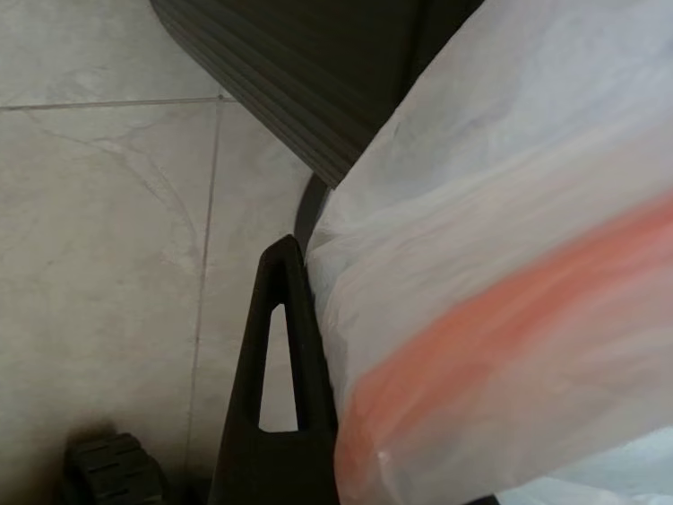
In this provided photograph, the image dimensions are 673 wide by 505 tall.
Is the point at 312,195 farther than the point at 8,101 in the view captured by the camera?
Yes

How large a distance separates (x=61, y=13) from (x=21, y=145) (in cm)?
7.8

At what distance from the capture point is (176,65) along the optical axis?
355mm

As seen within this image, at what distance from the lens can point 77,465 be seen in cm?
43.1

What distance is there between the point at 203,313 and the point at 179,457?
18.0 centimetres

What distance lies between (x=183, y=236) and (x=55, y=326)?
113 millimetres

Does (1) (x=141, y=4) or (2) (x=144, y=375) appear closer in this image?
(1) (x=141, y=4)

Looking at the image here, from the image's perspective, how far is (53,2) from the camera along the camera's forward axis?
299 mm

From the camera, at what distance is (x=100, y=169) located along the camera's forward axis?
0.359 m

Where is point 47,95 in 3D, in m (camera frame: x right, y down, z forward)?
(-0.166, -0.090, 0.319)

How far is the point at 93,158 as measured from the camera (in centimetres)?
35.3

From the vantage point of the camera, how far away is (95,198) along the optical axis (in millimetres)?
367

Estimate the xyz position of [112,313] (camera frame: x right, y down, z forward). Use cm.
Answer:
(-16.9, 4.6, 42.1)

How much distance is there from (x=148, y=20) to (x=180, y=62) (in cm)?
3.1

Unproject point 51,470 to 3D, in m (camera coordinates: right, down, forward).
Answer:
(-0.245, 0.187, 0.466)

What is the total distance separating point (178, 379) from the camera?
0.499m

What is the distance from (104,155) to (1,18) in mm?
95

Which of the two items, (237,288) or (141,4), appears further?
(237,288)

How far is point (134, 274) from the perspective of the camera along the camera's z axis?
41.5cm

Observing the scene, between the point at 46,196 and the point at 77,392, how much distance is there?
0.176 meters

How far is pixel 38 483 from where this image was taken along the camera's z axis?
1.526 ft
